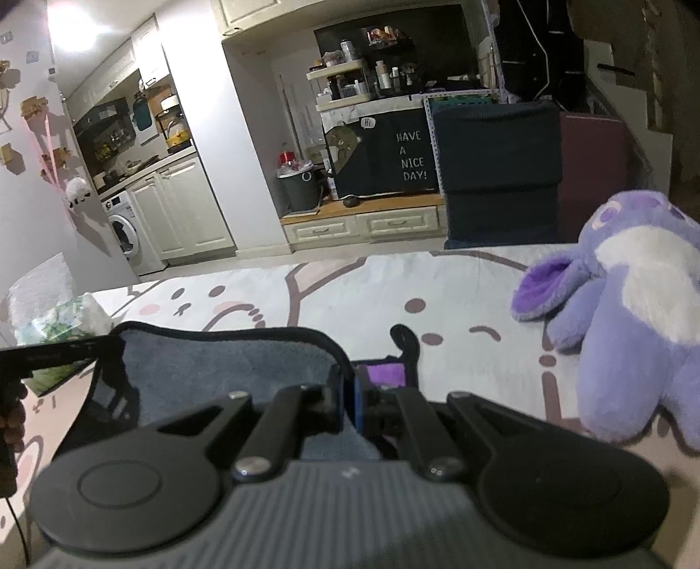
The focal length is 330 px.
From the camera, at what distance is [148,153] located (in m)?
2.36

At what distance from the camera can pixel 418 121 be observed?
5.067ft

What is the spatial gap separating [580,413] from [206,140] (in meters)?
2.21

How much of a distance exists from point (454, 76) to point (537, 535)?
2154 mm

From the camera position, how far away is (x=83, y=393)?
11.81 inches

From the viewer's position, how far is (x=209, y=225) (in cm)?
222.4

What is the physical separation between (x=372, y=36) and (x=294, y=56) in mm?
650

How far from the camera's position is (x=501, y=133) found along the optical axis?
2.396ft

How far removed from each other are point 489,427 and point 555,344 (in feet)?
0.58

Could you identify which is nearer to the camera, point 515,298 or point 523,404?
point 523,404

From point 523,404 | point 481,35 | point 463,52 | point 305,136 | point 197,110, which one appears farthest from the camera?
point 305,136

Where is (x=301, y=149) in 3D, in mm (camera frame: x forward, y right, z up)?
(2086, -334, 1035)

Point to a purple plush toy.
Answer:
[630, 315]

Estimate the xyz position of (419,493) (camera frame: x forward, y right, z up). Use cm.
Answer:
(4.9, 1.2, -3.4)

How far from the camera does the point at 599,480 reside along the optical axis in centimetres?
4.1

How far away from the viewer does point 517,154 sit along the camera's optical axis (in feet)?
2.48

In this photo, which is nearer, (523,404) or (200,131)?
(523,404)

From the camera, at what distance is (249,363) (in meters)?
0.19
